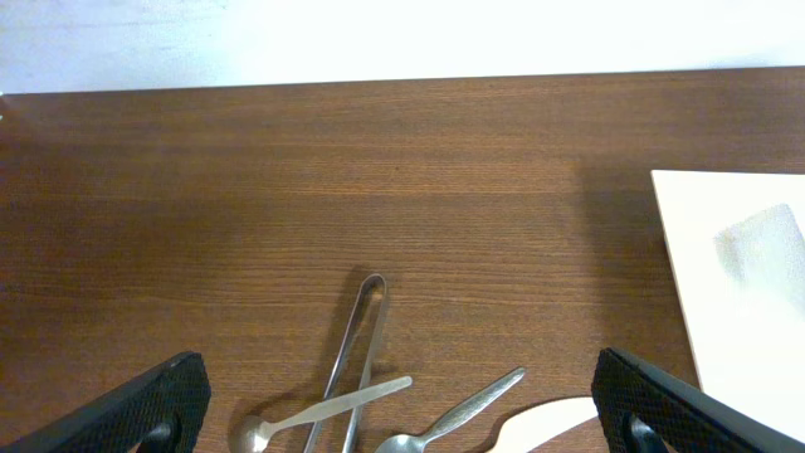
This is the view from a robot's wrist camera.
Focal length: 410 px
Question: Relative to the gripper's current aim, how far over and up or down is the small spoon at pixel [336, 407] in cm? Reply in plain English.
Answer: Shift 4.6 cm to the left and 16.3 cm down.

Question: How far ahead of the fingertips, in the direction they point, is the small spoon at pixel [336, 407] in cm? Reply in plain English.
Answer: Around 12.7 cm forward.

Question: What's the straight-line gap from fingertip to the thin metal utensil at pixel [372, 281] in cm? Reply in plain English.
Answer: About 24.6 cm straight-line.

